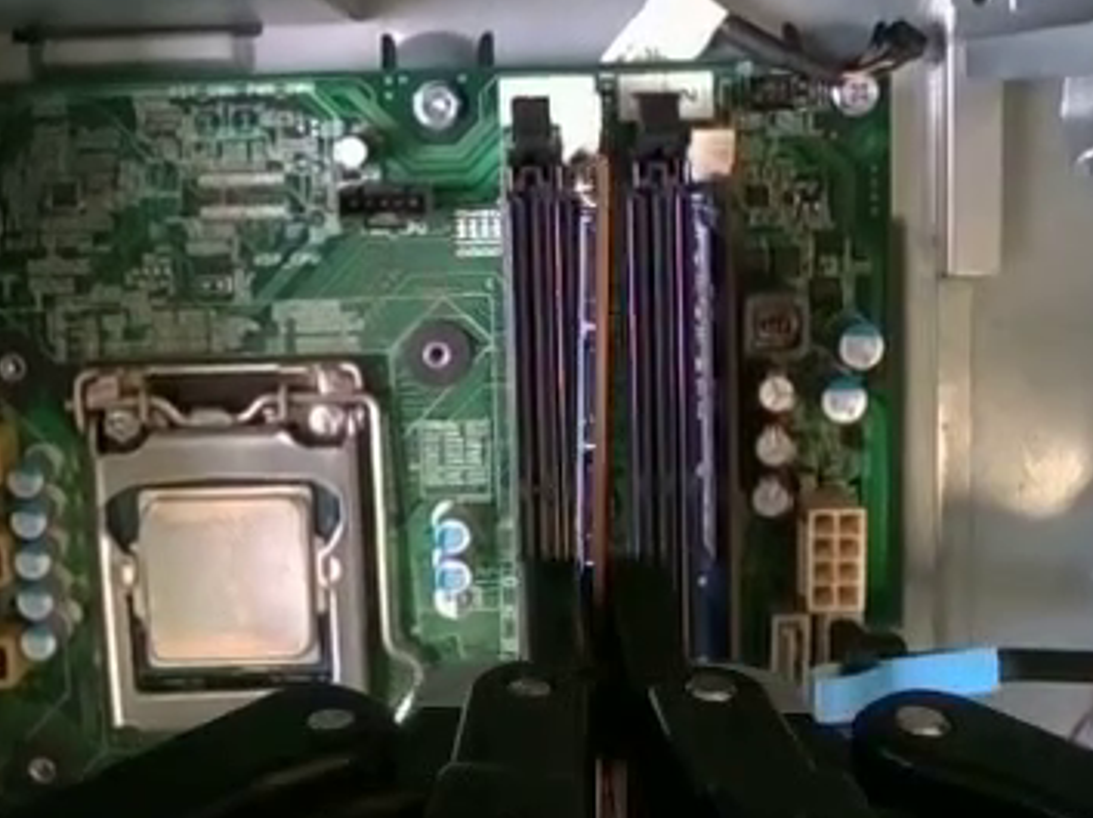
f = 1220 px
What does the square metal processor socket near (226,557) measure across? Use centimeters. Number only. 3.2
What distance is there between the square metal processor socket near (226,557) and the green circuit board near (220,223)? Use centimeters. Number only. 5.8
